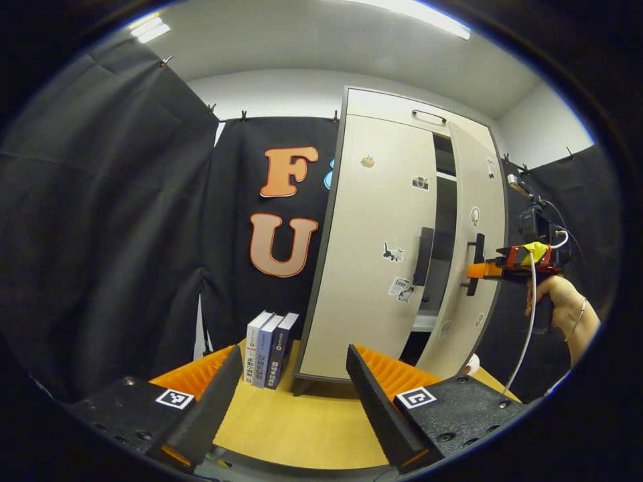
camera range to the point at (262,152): 105.7 cm.
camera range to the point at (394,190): 49.1 cm.
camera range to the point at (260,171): 104.8 cm.
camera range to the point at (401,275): 47.9 cm.
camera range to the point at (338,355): 47.8 cm.
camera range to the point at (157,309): 68.5 cm.
